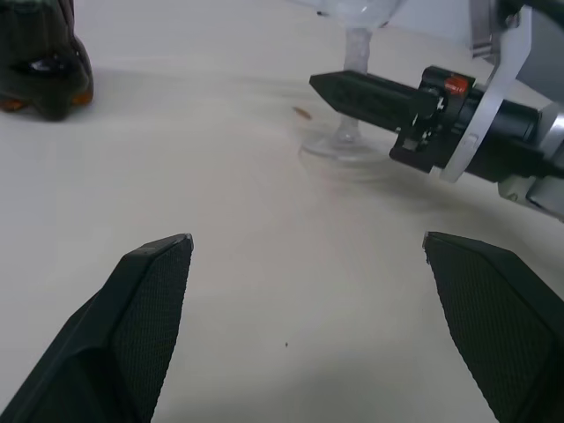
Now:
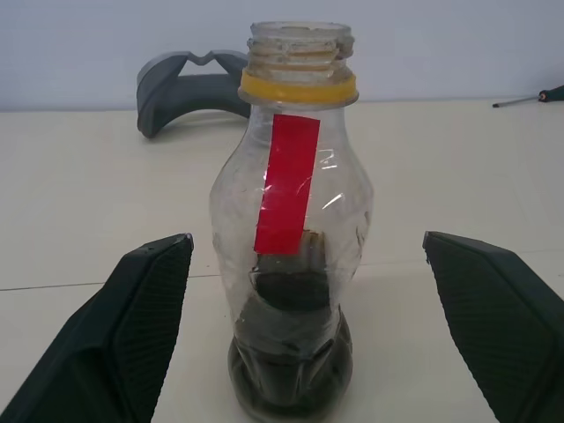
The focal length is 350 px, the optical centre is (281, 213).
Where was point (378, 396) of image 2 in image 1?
[110, 114]
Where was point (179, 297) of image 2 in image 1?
on the gripper
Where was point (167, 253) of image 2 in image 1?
on the gripper
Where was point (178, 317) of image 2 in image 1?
on the gripper
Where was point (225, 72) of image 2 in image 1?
out of view
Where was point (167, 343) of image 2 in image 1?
on the gripper
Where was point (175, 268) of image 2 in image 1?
on the gripper
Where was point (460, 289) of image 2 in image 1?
on the gripper
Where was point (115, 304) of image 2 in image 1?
on the gripper
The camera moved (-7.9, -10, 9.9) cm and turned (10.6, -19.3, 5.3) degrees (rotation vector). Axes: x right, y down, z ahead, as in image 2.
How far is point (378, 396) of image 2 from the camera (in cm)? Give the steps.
In image 1: (110, 114)
Lens distortion: small
With the camera's turn undone = (110, 114) rotated by (-10.6, 19.3, -5.3) degrees = (238, 197)
Parallax in y = 197 - 396 = -199 px
Pixels from centre = 197 - 213 = -16 px
Depth = (focal length * move down - pixels from centre * move ahead) / parallax = (350 * (-10) - (-16) * 9.9) / (-199) = (-3500 - (-158.4)) / (-199) = -3341.6 / (-199) = 16.8 cm
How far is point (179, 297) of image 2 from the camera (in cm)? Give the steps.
In image 1: it moves with the camera, so can't triangulate
Depth ≈ 9.0 cm
